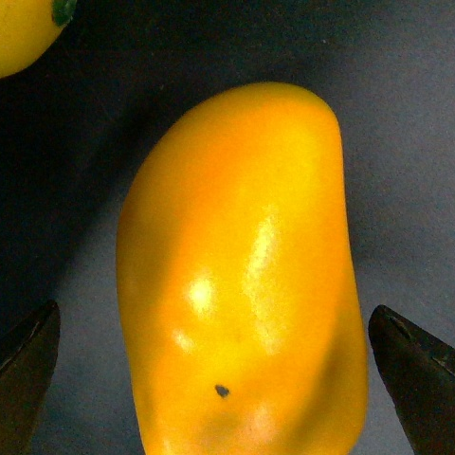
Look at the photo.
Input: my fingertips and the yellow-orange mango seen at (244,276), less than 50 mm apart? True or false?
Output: True.
